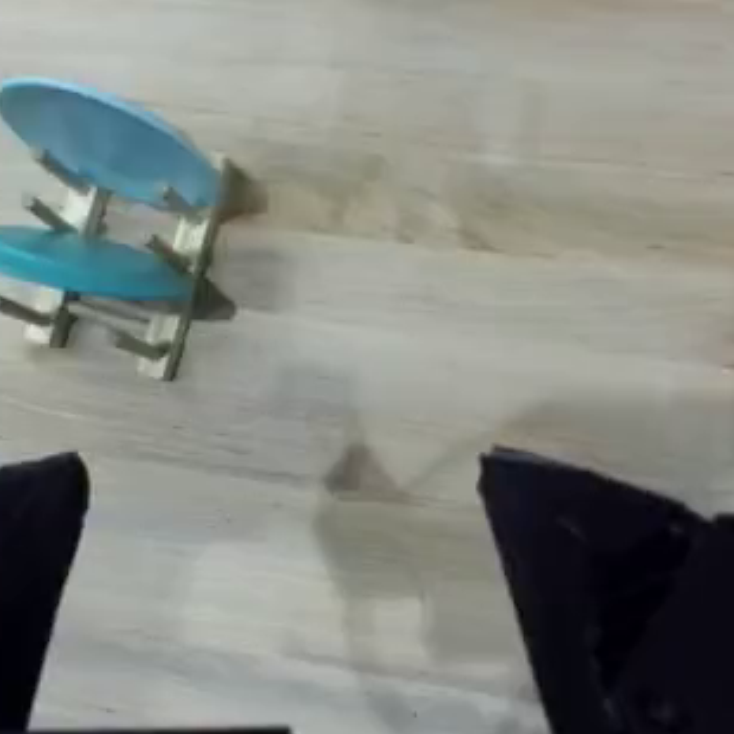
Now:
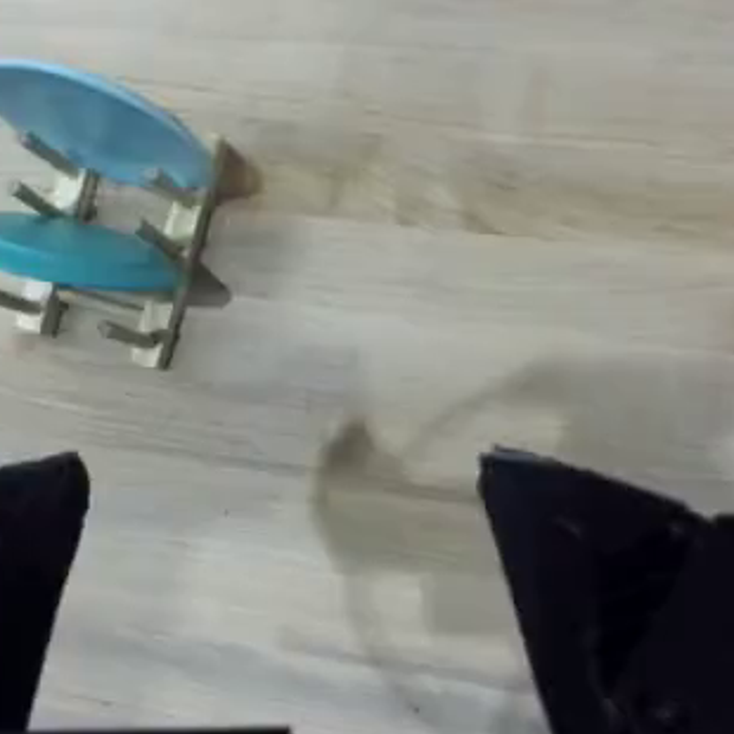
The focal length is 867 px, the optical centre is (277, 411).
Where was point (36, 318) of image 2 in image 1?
[46, 329]
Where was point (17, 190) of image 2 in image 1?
[31, 204]
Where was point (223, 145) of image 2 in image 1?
[229, 164]
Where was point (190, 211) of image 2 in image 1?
[197, 228]
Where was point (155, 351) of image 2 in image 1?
[161, 362]
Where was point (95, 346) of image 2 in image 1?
[103, 357]
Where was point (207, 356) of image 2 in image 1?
[211, 368]
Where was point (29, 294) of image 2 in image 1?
[39, 307]
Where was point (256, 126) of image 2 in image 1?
[261, 147]
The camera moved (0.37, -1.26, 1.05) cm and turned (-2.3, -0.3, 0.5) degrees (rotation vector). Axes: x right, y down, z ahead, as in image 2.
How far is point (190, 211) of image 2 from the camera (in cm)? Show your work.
Match in image 1: (197, 228)
Lens distortion: small
Without the rotation = (197, 228) rotated by (2.3, 0.3, -0.5) degrees = (199, 192)
Disparity in y = 192 - 211 = -19 px
Pixels from centre = 192 - 411 = -219 px
Depth = (focal length * move down - pixels from centre * move ahead) / disparity = (867 * (-1.26) - (-219) * 1.05) / (-19) = (-1092.42 - (-229.95)) / (-19) = -862.47 / (-19) = 45.4 cm
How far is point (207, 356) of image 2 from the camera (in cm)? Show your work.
Match in image 1: (211, 368)
Lens distortion: small
Without the rotation = (211, 368) rotated by (2.3, 0.3, -0.5) degrees = (215, 334)
Disparity in y = 334 - 356 = -22 px
Pixels from centre = 334 - 411 = -77 px
Depth = (focal length * move down - pixels from centre * move ahead) / disparity = (867 * (-1.26) - (-77) * 1.05) / (-22) = (-1092.42 - (-80.85)) / (-22) = -1011.57 / (-22) = 46.0 cm
